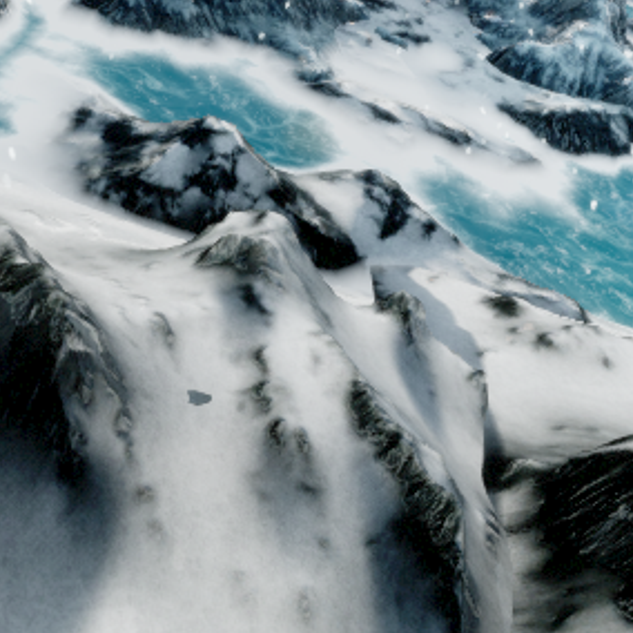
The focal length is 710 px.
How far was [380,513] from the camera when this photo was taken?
2653 millimetres

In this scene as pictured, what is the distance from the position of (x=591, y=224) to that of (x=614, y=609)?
5656 millimetres

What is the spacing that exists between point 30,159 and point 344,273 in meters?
2.40

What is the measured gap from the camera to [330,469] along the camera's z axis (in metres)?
2.72

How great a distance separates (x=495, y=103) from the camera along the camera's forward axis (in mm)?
8755

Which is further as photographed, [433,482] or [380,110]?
[380,110]

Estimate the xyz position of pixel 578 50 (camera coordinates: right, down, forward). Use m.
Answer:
(3.56, -3.68, 9.82)

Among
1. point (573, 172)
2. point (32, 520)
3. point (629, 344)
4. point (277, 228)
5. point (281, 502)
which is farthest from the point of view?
point (573, 172)

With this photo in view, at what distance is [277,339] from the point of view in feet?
10.0

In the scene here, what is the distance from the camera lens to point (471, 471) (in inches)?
133

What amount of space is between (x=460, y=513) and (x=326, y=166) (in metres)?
4.51

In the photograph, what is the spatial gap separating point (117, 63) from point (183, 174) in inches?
107

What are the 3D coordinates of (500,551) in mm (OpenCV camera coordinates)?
(731, 936, 2997)

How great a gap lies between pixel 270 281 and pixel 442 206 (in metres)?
3.95

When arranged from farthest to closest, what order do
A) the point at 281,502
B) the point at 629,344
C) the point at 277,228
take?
the point at 629,344 → the point at 277,228 → the point at 281,502

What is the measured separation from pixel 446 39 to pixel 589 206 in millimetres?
3589

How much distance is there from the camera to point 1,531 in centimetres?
217

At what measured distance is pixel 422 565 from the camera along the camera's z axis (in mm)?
2570

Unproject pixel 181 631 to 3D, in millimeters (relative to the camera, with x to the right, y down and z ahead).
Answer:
(-414, 944, 2193)

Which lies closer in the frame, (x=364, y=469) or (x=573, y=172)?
(x=364, y=469)

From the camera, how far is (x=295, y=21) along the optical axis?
8.15 meters

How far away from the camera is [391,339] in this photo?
12.2 ft
